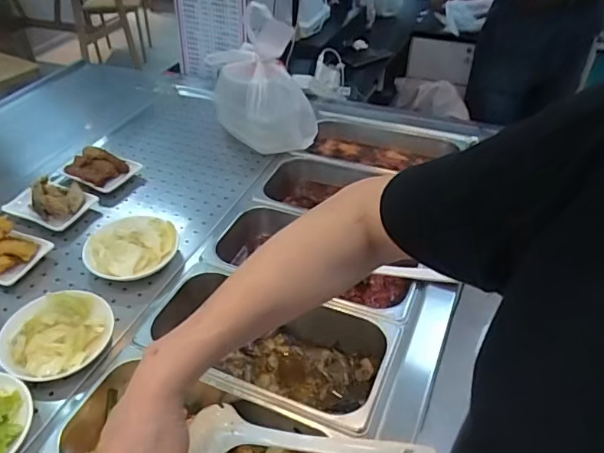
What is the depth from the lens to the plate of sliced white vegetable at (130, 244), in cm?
78.6
